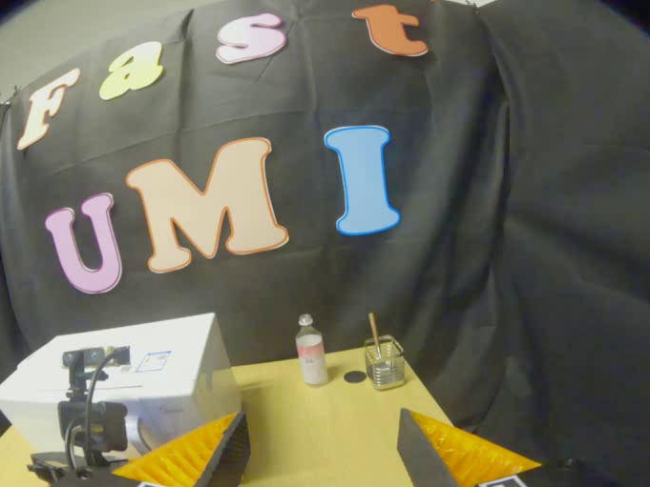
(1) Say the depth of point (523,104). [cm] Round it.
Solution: 57 cm
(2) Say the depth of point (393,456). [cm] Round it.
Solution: 38 cm
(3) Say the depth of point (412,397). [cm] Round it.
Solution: 54 cm
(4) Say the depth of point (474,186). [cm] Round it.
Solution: 71 cm
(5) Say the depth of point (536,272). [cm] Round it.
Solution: 63 cm
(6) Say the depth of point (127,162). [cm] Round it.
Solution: 63 cm
